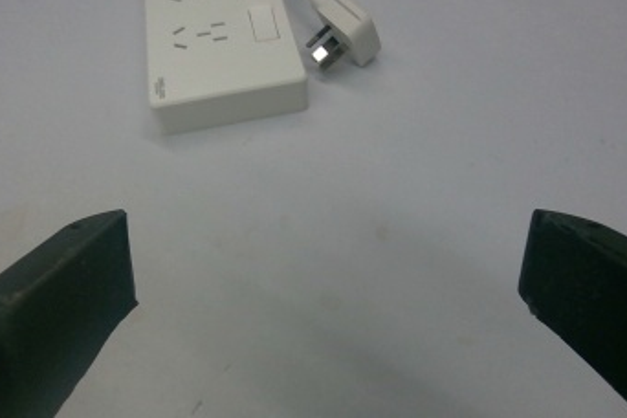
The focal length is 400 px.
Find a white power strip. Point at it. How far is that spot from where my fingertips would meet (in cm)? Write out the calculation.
Where the fingertips would meet: at (318, 220), depth ≈ 11.2 cm
White power strip: at (226, 72), depth ≈ 21.7 cm
Ahead = object depth - fingertip depth = 21.7 - 11.2 = 10.5 cm
Right of the fingertips ≈ -4.2 cm
Down from the fingertips ≈ -7.4 cm
Total distance = √(ahead² + right² + down²) = √(10.5² + (-4.2)² + (-7.4)²) = 13.5 cm
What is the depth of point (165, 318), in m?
0.179
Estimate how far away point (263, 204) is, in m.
0.204
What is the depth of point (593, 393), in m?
0.158
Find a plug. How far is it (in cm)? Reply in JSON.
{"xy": [349, 35], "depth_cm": 21.8}
